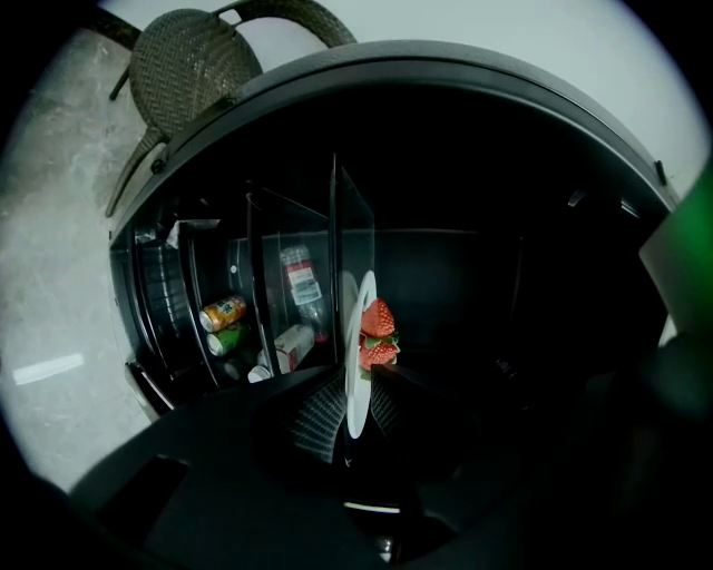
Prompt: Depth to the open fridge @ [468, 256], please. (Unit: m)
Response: ~0.31 m

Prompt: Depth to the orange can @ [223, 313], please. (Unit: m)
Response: ~0.33 m

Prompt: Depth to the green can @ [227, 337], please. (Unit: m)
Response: ~0.34 m

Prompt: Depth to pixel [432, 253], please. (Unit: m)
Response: ~0.32 m

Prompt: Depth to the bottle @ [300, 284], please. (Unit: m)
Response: ~0.35 m

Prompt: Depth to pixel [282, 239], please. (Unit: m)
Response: ~0.35 m

